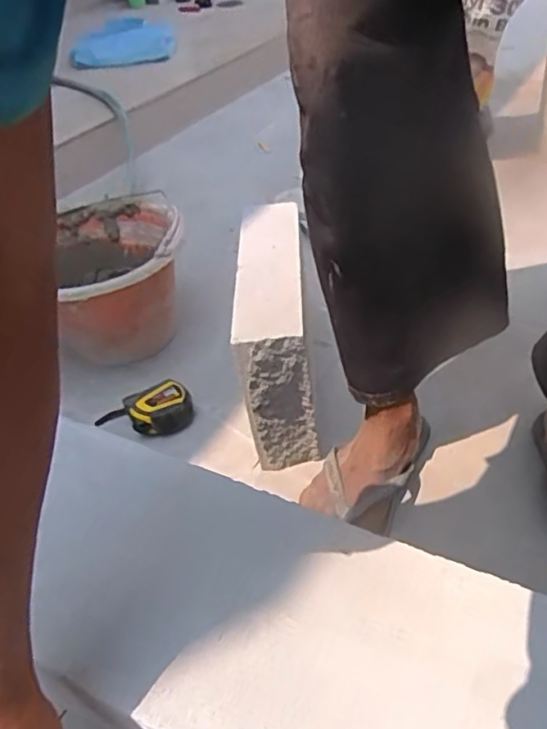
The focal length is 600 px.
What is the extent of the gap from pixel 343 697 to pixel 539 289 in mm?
744

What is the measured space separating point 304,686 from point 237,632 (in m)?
0.060

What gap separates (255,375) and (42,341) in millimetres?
329

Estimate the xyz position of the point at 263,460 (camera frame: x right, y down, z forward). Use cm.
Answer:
(-0.7, 11.8, 70.9)

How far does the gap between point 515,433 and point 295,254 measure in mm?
341

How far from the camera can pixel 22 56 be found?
218mm

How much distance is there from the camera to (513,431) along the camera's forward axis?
702mm

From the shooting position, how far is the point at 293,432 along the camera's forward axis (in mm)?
686

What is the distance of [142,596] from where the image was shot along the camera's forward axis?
1.538 ft

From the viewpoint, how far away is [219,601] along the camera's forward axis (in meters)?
0.494

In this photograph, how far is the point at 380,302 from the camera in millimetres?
560

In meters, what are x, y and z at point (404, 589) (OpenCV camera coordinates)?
(0.100, 0.172, 0.430)

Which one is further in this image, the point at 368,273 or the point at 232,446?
the point at 232,446

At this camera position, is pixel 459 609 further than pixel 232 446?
No

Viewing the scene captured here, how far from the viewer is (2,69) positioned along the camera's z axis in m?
0.216

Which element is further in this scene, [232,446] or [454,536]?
[232,446]

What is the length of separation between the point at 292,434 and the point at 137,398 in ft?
0.711

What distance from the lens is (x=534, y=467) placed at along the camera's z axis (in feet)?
2.174

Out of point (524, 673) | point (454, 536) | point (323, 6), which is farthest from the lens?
point (454, 536)

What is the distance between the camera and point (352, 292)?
0.542 m

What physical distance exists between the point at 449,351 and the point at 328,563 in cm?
29.0

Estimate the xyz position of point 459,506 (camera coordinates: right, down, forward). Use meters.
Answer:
(0.215, 0.165, 0.648)

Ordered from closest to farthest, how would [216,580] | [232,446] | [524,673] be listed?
[524,673]
[216,580]
[232,446]
